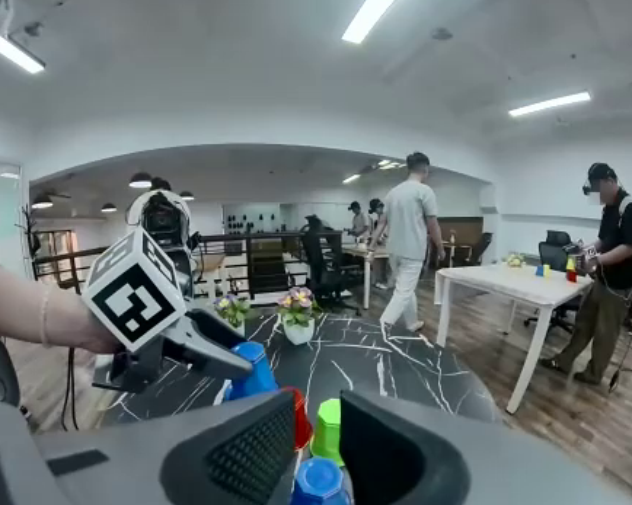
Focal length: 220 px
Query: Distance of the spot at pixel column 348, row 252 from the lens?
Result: 3.03 m
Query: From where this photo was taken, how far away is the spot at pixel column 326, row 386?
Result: 0.39 m
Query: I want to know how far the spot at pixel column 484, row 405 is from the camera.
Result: 0.29 m
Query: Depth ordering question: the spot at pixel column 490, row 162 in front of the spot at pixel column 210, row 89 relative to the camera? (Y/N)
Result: N
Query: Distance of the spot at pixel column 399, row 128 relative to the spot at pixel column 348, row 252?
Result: 2.10 m
